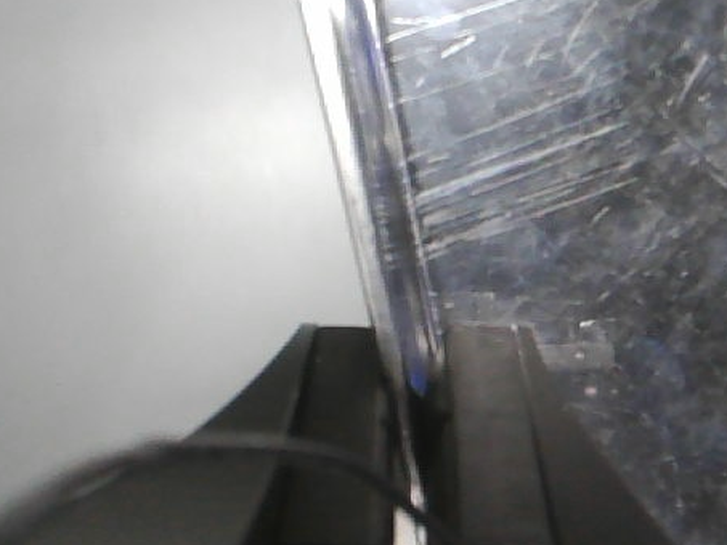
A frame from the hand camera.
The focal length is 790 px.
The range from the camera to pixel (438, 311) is 0.18 m.
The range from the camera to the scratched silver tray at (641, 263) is 0.18 m.
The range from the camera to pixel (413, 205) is 0.18 m.
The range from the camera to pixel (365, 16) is 0.17 m.
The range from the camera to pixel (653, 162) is 0.17 m.
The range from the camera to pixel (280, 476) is 0.08 m.
